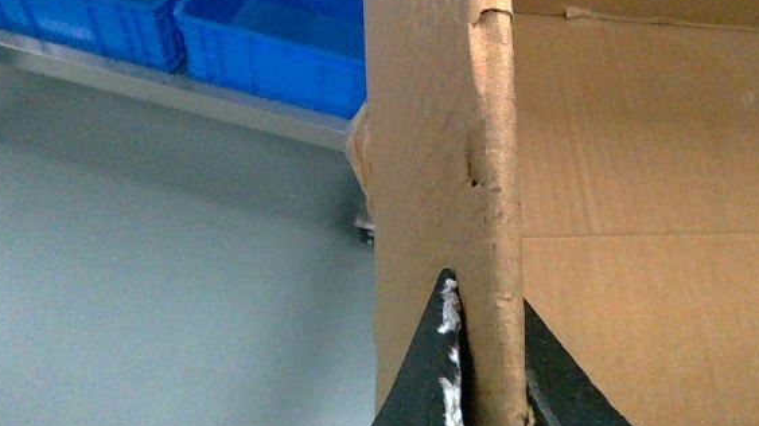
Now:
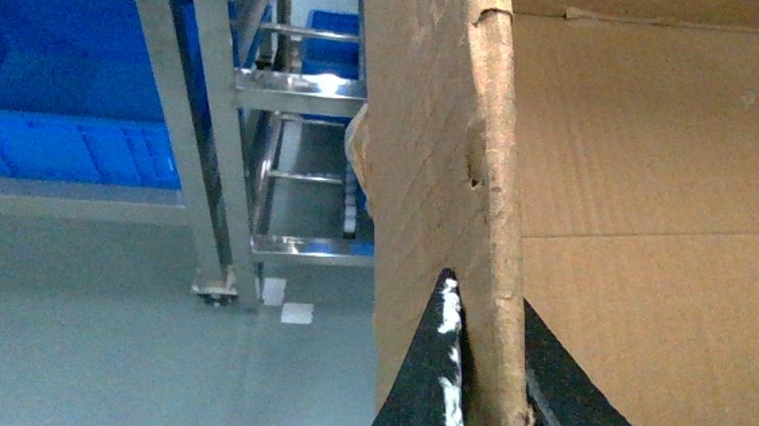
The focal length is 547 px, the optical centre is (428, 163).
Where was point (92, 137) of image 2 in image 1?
[328, 70]
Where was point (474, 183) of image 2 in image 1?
moved
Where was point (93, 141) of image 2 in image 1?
[327, 73]
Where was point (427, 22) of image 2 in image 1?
moved
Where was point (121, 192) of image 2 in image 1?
[333, 122]
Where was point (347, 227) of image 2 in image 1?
hidden
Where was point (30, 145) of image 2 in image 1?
[277, 69]
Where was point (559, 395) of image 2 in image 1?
on the gripper
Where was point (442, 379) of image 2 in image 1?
on the gripper
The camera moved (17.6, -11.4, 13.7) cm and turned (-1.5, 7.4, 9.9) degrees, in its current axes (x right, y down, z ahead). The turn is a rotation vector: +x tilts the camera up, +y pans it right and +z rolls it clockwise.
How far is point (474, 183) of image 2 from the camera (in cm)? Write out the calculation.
In image 1: it moved, so can't triangulate
Depth ≈ 8.3 cm
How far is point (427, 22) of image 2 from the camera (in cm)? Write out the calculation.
In image 1: it moved, so can't triangulate
Depth ≈ 11.7 cm
